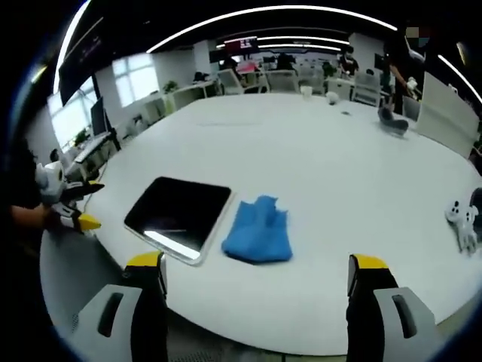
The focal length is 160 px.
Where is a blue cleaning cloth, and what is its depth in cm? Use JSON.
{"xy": [257, 239], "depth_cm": 20.7}
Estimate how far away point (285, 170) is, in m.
0.339
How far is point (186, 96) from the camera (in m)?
3.577
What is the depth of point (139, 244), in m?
0.232
